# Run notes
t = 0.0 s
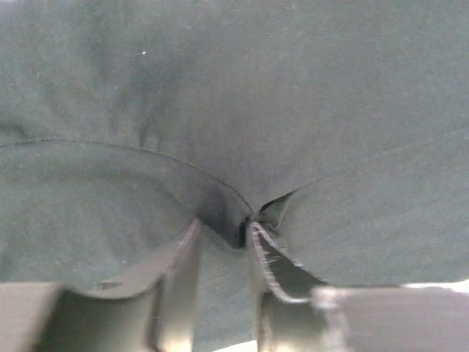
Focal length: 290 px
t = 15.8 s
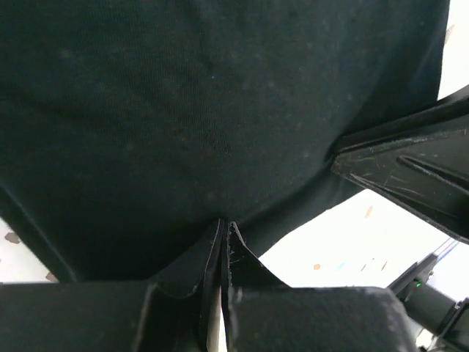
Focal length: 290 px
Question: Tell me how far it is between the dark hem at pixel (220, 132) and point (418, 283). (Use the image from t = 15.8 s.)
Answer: 19.2 inches

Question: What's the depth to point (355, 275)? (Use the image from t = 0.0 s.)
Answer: 7.8 inches

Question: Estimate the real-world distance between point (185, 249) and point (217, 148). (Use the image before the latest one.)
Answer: 2.4 inches

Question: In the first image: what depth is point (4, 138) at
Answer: 5.3 inches

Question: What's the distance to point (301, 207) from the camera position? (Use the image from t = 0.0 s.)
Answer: 6.6 inches

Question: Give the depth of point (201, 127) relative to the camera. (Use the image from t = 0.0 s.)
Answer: 5.5 inches

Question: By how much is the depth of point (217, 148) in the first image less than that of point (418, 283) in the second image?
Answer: 12.3 inches

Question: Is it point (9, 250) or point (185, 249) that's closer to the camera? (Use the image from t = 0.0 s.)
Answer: Point (185, 249)

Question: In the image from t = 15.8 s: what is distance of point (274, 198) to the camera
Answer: 6.5 inches

